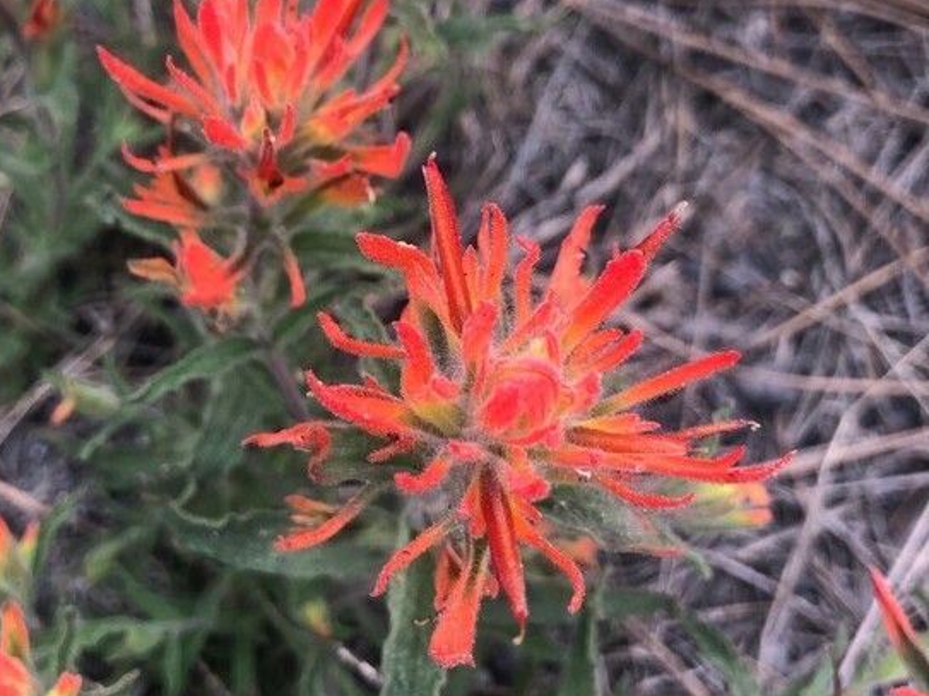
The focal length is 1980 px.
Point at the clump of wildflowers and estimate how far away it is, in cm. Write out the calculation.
Position in the image: (505, 412)
Edges: (377, 592), (674, 212)
Span in pixels = √((674 - 377)² + (592 - 212)²) = 482 px
Actual span ≈ 5.8 cm
Depth = focal length × actual span / span in pixels = 1980 × 5.8 / 482 = 23.8 cm
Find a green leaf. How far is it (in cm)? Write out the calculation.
Position in the image: (259, 546)
Edges: (166, 524), (375, 566)
Span in pixels = √((375 - 166)² + (566 - 524)²) = 213 px
Actual span ≈ 3.1 cm
Depth = focal length × actual span / span in pixels = 1980 × 3.1 / 213 = 28.8 cm
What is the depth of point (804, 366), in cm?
37.7
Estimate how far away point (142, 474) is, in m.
0.348
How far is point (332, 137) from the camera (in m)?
0.276
